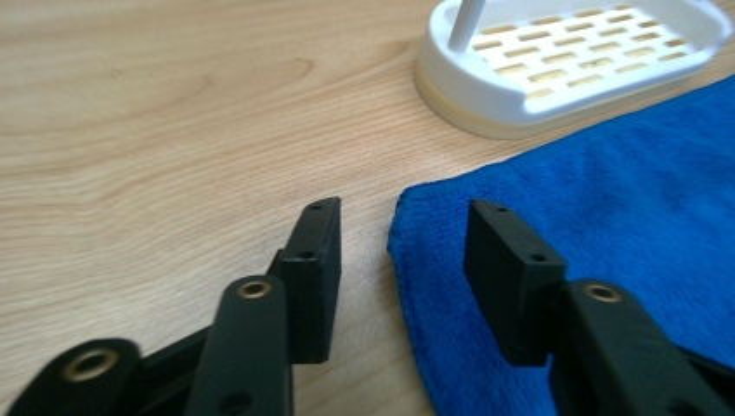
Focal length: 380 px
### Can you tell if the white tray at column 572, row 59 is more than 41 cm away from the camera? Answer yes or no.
no

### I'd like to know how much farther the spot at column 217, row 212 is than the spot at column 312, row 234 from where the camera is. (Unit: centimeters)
With the spot at column 312, row 234 set to zero depth, the spot at column 217, row 212 sits at 3.9 cm.

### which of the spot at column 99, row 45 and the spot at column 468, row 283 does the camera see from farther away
Of the spot at column 99, row 45 and the spot at column 468, row 283, the more distant from the viewpoint is the spot at column 99, row 45.

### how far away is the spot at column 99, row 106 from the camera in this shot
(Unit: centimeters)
The z-distance from the camera to the spot at column 99, row 106 is 13.6 cm.

